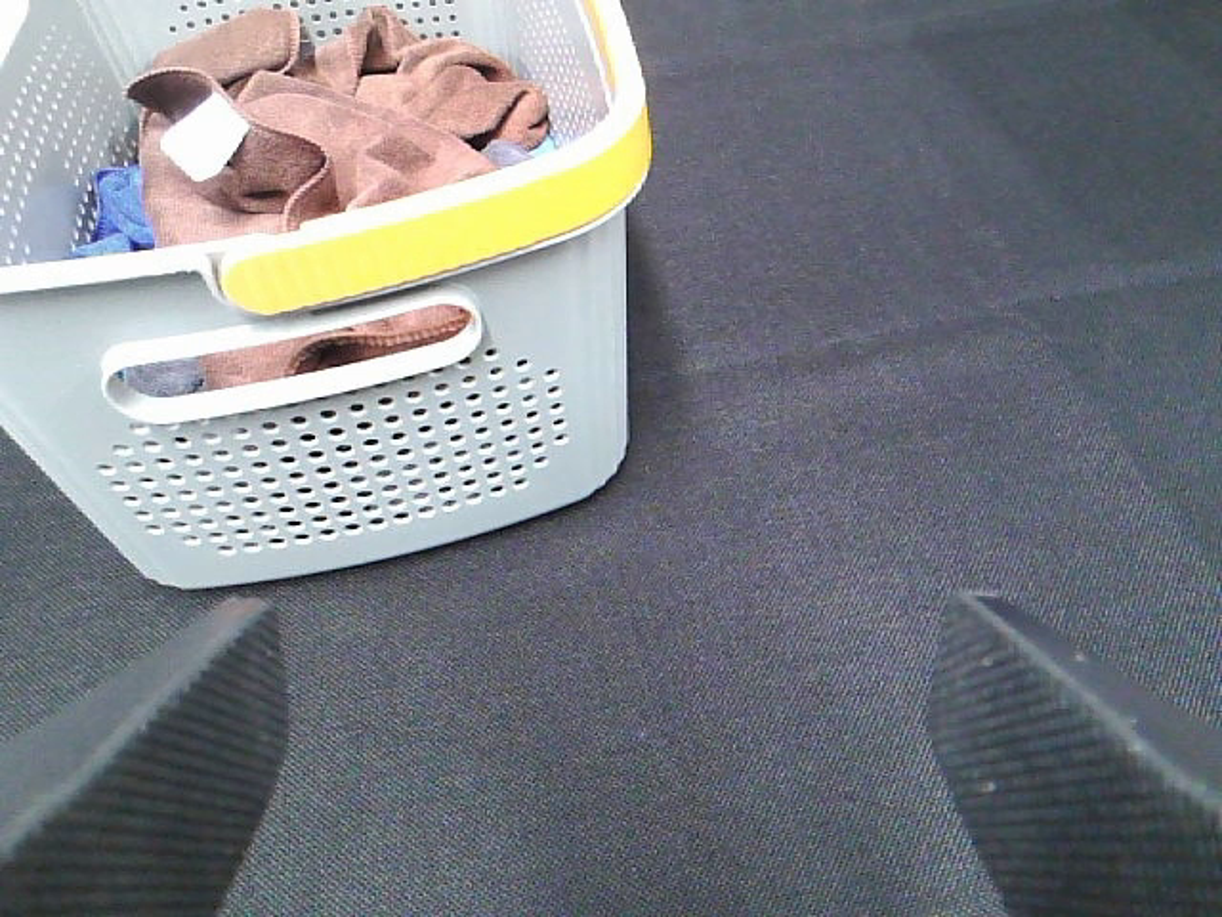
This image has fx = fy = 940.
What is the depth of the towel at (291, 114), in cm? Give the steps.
Physical size ≈ 20.4 cm
Opposite edges: (142, 157), (494, 56)
Size in pixels = √((494 - 142)² + (157 - 56)²) = 366 px
Distance = focal length × physical size / size in pixels = 940 × 20.4 / 366 = 52.4 cm
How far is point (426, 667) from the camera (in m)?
0.392
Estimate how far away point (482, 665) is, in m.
0.391
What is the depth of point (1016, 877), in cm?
10.2
